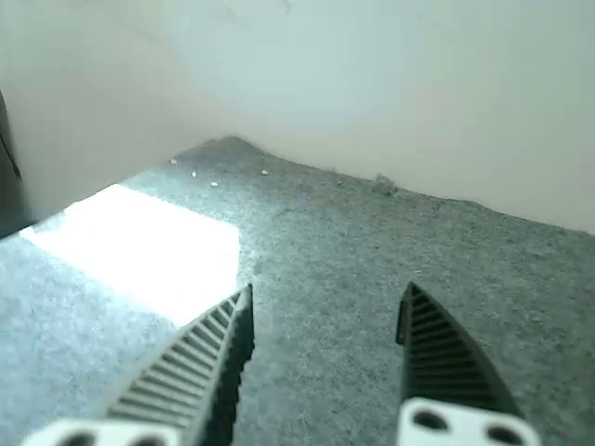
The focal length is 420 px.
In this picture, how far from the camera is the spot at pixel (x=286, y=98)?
approx. 0.555 metres
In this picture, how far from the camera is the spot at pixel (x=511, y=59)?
approx. 0.396 metres
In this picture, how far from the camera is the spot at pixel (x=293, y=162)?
approx. 0.593 metres
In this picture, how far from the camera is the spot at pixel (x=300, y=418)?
approx. 0.262 metres
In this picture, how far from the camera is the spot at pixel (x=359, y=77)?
approx. 0.486 metres
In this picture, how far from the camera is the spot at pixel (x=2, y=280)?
approx. 0.341 metres
